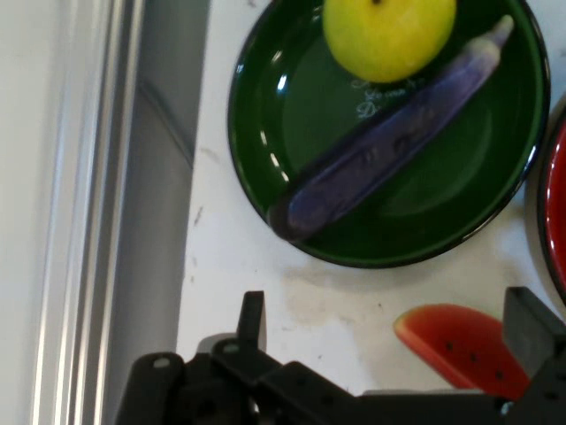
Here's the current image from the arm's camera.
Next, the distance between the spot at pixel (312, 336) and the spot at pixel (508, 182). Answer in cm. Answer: ~18.7 cm
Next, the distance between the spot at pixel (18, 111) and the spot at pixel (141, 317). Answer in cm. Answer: ~28.8 cm
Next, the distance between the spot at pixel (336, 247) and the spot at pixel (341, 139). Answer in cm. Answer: ~7.7 cm
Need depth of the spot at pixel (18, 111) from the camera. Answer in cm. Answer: ~52.4 cm
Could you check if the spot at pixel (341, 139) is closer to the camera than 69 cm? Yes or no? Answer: yes
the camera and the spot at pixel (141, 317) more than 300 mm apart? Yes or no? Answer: yes
